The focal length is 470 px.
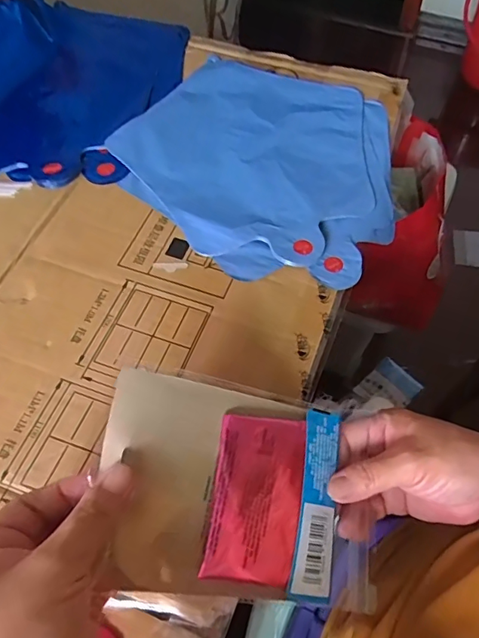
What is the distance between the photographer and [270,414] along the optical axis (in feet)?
0.98

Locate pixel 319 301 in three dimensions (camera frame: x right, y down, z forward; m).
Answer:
(0.063, -0.014, 0.362)

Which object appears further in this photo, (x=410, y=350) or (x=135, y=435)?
(x=410, y=350)

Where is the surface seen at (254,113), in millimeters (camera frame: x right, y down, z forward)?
(15, -200, 466)

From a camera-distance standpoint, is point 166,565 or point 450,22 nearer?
point 166,565

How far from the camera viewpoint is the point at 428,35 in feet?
6.18

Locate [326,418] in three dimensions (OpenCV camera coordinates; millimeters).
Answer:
(59, 67, 313)

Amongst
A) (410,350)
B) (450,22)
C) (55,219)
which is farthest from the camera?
(450,22)

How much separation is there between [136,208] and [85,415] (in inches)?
7.11

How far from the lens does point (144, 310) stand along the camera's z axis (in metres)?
0.36

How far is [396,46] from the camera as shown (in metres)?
1.96

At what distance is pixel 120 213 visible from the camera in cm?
41.1

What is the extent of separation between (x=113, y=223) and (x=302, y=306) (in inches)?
6.81

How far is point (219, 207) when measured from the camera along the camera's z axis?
1.320 ft

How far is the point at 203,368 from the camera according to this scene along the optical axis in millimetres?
334

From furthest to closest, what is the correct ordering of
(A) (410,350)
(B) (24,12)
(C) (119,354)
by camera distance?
(A) (410,350) > (B) (24,12) > (C) (119,354)

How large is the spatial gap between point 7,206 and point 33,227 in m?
0.04

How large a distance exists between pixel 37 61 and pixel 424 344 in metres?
0.96

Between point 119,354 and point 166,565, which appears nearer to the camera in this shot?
point 166,565

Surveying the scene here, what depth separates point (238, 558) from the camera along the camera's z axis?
265 mm

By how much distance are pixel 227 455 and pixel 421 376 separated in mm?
986

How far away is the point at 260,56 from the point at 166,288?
0.31 m

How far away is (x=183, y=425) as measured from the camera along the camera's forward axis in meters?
0.27
